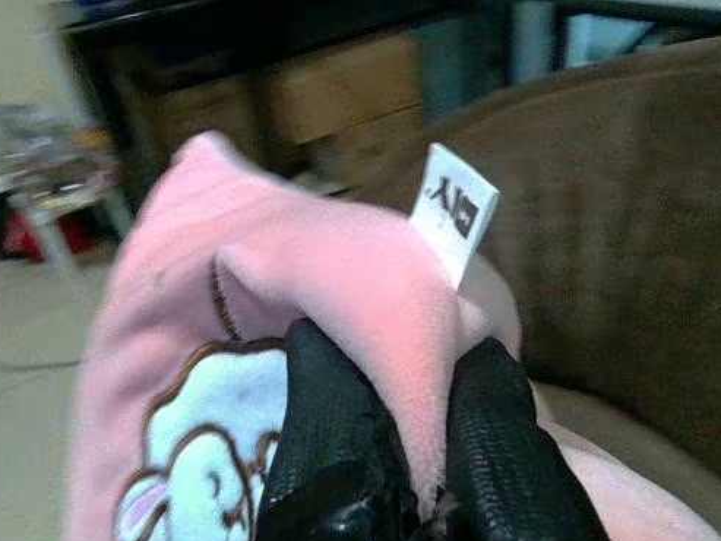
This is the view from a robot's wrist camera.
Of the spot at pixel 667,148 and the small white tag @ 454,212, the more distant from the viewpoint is the spot at pixel 667,148.
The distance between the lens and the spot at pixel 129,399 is 148 mm.
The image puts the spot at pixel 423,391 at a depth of 67 mm.
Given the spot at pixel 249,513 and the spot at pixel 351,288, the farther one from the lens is the spot at pixel 249,513.
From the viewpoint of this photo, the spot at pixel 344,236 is 99 mm away.
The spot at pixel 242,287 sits 119 mm from the camera.
